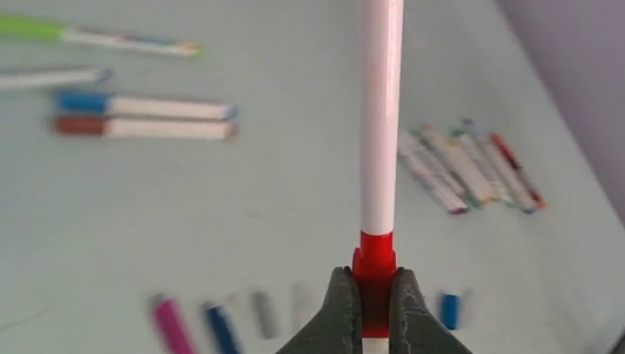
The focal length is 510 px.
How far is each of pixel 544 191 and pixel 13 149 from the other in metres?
0.567

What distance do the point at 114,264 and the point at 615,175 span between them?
0.729m

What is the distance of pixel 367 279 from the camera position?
131mm

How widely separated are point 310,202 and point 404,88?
0.207 m

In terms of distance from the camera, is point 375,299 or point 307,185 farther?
point 307,185

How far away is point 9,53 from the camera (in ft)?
1.213

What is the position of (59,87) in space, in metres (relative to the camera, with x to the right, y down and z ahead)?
(-0.169, -0.059, 0.375)

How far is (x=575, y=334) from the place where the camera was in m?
0.543

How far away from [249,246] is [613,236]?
0.567 metres

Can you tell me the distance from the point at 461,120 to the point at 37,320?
470mm

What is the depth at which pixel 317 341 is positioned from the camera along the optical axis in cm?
8.9

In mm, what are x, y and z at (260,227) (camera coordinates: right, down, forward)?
(-39, 40, 402)

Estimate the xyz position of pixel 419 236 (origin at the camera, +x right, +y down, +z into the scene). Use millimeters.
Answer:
(106, 59, 484)

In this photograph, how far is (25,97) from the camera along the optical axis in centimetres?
36.2

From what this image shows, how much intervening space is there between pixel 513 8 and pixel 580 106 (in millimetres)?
193

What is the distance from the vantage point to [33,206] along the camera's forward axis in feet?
1.095

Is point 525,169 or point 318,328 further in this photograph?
point 525,169

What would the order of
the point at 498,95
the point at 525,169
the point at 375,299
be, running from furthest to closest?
1. the point at 498,95
2. the point at 525,169
3. the point at 375,299

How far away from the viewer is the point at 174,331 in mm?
330

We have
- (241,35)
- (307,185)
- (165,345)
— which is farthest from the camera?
(241,35)

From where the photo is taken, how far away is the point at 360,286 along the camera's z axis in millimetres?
131

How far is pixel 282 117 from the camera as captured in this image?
1.516ft

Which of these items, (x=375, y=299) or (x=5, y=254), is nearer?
(x=375, y=299)
